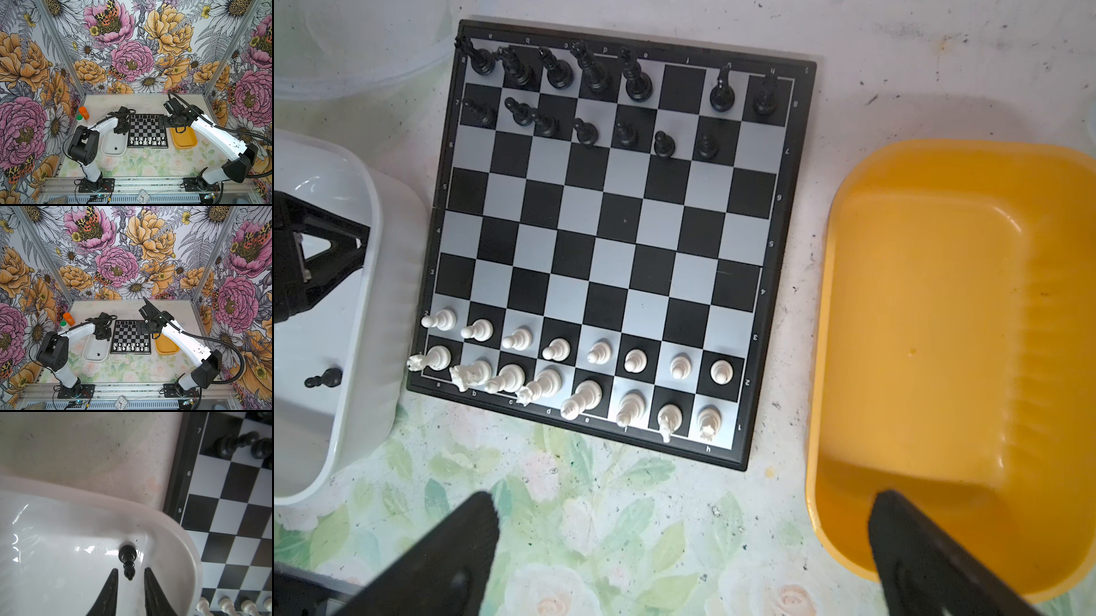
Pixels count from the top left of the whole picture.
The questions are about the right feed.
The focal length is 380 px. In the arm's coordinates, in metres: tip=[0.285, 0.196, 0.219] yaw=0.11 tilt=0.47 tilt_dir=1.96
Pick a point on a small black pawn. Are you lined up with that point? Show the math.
Small black pawn: at (324, 379)
Spot straight below the gripper: (716, 363)
Gap right in the image ≈ -0.331 m
Gap up in the image ≈ -0.018 m
Image right, in the arm's axes = (cos(yaw), sin(yaw)) = (cos(0.11), sin(0.11)) = (0.994, 0.110)
Image up, in the arm's axes = (-sin(yaw), cos(yaw)) = (-0.110, 0.994)
Move = gap right × image right + gap up × image up = -0.331 × (0.994, 0.110) + (-0.018) × (-0.110, 0.994) = (-0.327, -0.054) m
New position = tip + move = (0.285, 0.196) + (-0.327, -0.054) = (-0.042, 0.142) m
Distance to move = √((-0.327)² + (-0.054)²) = 0.331 m
Lined up (within 0.02 m)? 0.331 ≥ 0.02, so no
